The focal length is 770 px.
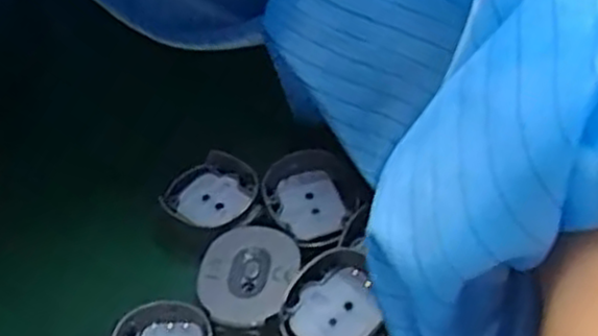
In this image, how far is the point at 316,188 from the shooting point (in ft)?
0.70

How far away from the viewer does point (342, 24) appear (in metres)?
0.18

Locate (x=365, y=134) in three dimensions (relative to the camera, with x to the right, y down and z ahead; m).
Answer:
(0.016, -0.008, 0.188)

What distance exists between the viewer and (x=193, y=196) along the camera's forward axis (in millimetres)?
216

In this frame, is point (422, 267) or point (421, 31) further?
point (421, 31)

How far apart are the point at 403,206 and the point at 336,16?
0.240 feet

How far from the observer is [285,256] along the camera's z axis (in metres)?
0.19

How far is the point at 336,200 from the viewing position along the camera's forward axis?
8.21 inches

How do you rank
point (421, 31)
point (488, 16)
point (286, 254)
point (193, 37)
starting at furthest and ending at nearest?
point (193, 37), point (286, 254), point (421, 31), point (488, 16)

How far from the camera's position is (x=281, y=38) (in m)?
0.18

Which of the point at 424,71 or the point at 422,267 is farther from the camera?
the point at 424,71

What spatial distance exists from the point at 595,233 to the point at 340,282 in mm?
83

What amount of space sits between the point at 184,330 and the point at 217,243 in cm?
2.3

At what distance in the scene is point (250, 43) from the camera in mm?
218

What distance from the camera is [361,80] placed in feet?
0.59

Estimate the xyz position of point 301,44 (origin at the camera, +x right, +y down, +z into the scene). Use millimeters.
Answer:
(1, -29, 183)

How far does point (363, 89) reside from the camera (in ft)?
0.60

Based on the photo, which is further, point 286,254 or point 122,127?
point 122,127

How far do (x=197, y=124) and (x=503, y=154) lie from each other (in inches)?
5.80

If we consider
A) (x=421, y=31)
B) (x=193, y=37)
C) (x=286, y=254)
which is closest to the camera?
(x=421, y=31)

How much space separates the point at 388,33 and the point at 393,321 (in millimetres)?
71

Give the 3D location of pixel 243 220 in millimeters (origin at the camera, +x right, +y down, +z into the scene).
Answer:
(-14, 14, 201)

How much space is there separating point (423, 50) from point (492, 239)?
3.13 inches
